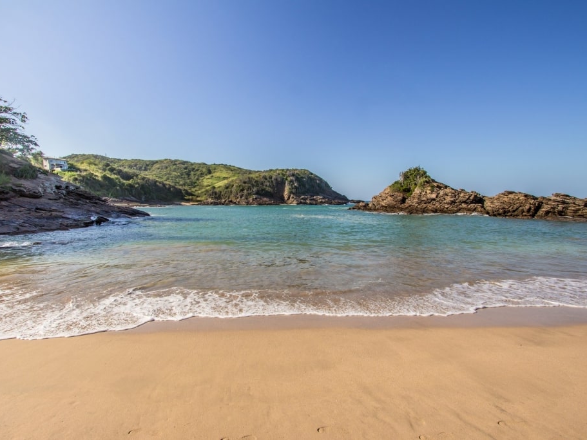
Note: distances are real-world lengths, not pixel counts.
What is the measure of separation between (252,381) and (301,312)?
2451mm

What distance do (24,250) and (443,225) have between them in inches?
1339

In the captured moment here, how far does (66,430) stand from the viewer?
2.42m

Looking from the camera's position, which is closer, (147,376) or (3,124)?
(147,376)

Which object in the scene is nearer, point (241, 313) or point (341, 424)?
point (341, 424)

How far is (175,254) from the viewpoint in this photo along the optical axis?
38.8ft

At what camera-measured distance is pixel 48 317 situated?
4987 millimetres

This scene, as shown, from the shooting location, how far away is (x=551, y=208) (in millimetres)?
43030

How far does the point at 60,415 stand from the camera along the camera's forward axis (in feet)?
8.54

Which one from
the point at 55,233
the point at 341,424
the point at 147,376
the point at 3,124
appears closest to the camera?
the point at 341,424

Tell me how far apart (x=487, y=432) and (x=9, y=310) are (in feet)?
26.5

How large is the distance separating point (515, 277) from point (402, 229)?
1605 centimetres

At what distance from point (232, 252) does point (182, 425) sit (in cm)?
999

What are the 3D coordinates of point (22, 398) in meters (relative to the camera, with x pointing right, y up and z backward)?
(-3.01, -1.98, -2.82)

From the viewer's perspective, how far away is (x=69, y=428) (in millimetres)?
2443

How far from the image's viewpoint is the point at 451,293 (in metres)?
7.23

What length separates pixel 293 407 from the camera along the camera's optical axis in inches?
112

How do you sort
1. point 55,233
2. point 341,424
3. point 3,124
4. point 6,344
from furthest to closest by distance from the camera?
1. point 3,124
2. point 55,233
3. point 6,344
4. point 341,424

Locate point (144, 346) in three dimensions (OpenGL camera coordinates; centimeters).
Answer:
(-232, -198, -406)

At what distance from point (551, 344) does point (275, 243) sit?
1235 cm

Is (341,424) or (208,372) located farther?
(208,372)

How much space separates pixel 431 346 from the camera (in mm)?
4330

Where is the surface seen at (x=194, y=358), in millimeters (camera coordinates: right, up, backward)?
(-1412, -1977, -3754)
